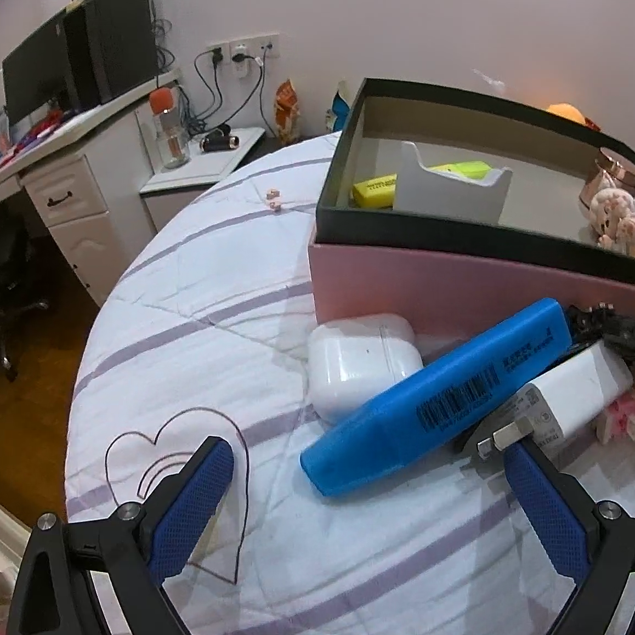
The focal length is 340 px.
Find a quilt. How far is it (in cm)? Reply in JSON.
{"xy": [374, 574], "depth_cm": 9.1}
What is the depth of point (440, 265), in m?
0.115
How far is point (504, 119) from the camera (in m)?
0.247
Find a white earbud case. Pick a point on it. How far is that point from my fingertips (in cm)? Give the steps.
Where the fingertips would meet: pixel (365, 431), depth ≈ 13.1 cm
White earbud case: pixel (360, 360), depth ≈ 12.0 cm
Forward = object depth - fingertip depth = 12.0 - 13.1 = -1.1 cm
Right of the fingertips ≈ -0.2 cm
Down from the fingertips ≈ -2.9 cm
Total distance = √(forward² + right² + down²) = √((-1.1)² + (-0.2)² + (-2.9)²) = 3.1 cm
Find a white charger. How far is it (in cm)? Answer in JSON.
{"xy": [566, 404], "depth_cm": 9.4}
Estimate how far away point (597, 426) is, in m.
0.120
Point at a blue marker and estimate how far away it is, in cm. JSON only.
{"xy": [440, 398], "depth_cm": 10.0}
